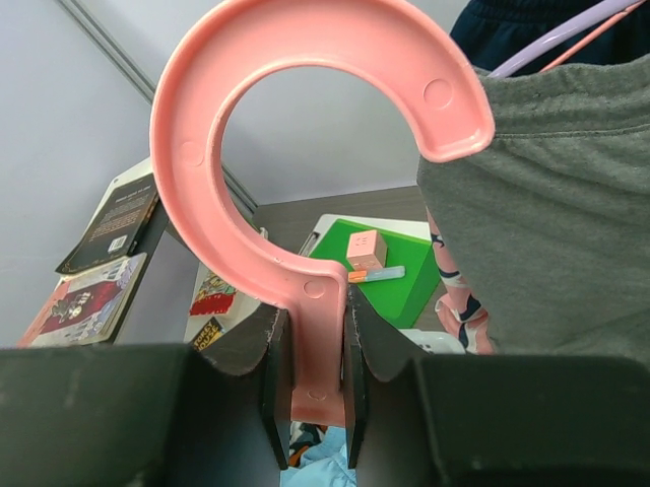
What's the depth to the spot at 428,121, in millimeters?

84 mm

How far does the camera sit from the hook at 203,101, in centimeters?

8.8 cm

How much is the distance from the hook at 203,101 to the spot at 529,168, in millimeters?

267 mm

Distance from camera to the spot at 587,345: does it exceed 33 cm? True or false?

True

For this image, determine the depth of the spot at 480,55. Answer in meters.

0.360 m

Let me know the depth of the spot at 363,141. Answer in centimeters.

84.7 cm

